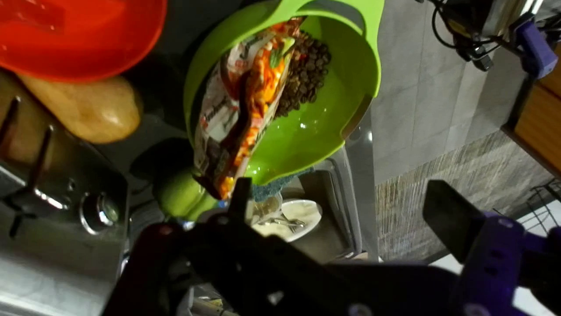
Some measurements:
**Distance, the spot at pixel (339, 235) to the bowl @ (322, 131), in millimeters?**
roughly 570 mm

**Distance, the spot at pixel (93, 112) to the packet @ (263, 98), in millimeters?**
roughly 151 mm

**Distance, the spot at pixel (270, 23) to the spot at pixel (360, 14), in millimeters?**
roughly 80 mm

**Distance, the spot at pixel (250, 23) to the spot at pixel (161, 238), in millimeters?**
roughly 177 mm

**Is the packet @ (263, 98) further away from the camera than the bowl @ (322, 131)? (Y/N)**
N

**The spot at pixel (161, 238) or the spot at pixel (250, 23): which one is nearer the camera?**
the spot at pixel (161, 238)

